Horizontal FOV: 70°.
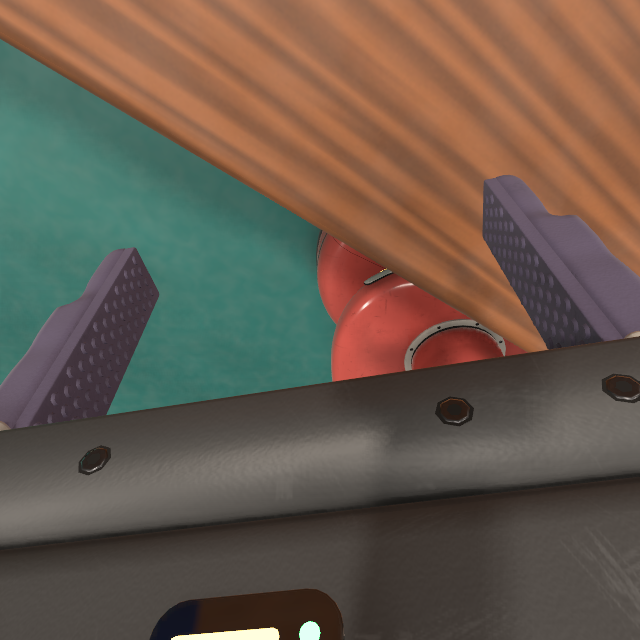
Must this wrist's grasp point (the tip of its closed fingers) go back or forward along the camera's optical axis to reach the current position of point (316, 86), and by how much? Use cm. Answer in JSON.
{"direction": "forward", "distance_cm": 6.8}

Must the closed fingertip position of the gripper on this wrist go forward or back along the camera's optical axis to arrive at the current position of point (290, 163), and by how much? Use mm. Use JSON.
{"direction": "forward", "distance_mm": 91}

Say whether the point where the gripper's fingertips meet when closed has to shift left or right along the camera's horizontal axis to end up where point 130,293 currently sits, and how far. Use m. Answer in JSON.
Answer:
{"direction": "left", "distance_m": 0.055}

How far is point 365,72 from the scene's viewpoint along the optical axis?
0.215 metres

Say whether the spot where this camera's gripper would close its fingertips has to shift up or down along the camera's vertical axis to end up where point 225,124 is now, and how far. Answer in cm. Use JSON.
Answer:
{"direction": "up", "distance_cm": 7.1}

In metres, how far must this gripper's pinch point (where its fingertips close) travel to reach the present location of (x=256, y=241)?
1.025

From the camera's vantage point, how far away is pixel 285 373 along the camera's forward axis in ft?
4.735

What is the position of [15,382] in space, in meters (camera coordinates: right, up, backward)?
(-0.069, -0.014, -0.105)

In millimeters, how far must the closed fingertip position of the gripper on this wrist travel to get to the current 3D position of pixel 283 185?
110

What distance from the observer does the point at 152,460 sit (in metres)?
0.063

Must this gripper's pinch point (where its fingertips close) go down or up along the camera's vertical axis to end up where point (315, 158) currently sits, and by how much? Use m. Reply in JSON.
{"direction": "up", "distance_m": 0.059}

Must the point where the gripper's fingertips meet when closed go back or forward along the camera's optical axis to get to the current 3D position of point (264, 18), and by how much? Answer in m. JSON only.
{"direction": "forward", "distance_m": 0.051}

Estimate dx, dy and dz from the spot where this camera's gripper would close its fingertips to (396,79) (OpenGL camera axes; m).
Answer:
(0.040, 0.088, -0.067)

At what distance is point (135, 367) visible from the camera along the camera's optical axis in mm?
1418

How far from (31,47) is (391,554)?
259 mm

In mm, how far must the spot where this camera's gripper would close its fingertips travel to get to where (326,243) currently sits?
870

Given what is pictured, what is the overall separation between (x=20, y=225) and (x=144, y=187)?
0.334 m

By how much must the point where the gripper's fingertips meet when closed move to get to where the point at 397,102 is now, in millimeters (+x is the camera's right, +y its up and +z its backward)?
(41, 80, -73)

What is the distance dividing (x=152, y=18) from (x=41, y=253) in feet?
3.774

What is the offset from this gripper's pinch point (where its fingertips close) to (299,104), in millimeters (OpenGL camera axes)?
(-6, 79, -73)
